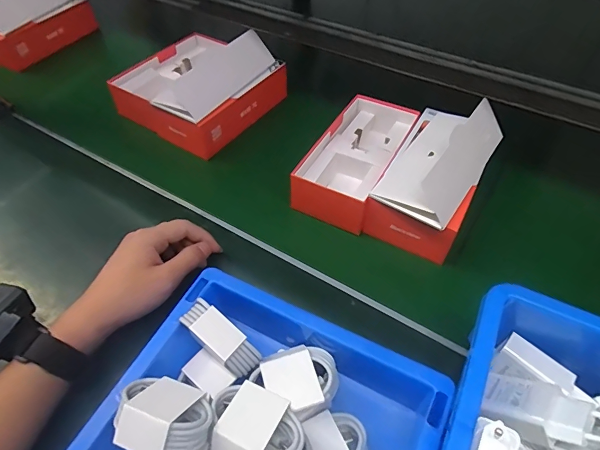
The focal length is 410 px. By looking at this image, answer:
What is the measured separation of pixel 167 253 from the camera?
397 mm

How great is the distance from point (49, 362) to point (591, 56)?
134.1 centimetres

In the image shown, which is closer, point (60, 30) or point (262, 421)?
point (262, 421)

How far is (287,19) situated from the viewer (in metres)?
0.803

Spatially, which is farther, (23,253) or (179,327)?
(23,253)

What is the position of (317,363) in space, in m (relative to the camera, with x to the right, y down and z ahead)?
(0.013, 0.103, 0.307)

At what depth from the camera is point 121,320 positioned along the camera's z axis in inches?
13.96

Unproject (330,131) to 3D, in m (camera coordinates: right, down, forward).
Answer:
(0.037, -0.115, 0.505)

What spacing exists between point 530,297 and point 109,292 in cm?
32.8

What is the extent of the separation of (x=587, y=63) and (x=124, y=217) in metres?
1.213

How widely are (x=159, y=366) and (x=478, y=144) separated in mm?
373

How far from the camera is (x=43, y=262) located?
1.460 ft

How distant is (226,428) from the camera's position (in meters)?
0.262

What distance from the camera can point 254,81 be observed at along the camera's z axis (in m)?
0.561

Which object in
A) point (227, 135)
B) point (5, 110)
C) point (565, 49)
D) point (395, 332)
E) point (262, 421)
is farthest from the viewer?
point (565, 49)

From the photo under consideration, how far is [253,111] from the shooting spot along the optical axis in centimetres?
57.9

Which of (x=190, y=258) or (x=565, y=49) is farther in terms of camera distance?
(x=565, y=49)

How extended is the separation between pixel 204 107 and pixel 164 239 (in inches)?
9.02

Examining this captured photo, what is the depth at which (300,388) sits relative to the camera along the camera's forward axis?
0.959 feet

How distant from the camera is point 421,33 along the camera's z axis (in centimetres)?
117.9

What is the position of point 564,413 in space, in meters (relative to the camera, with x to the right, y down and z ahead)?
(0.163, 0.116, 0.257)

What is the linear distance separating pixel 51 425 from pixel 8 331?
0.084 m

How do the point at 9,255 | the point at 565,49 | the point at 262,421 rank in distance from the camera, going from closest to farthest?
the point at 262,421 → the point at 9,255 → the point at 565,49
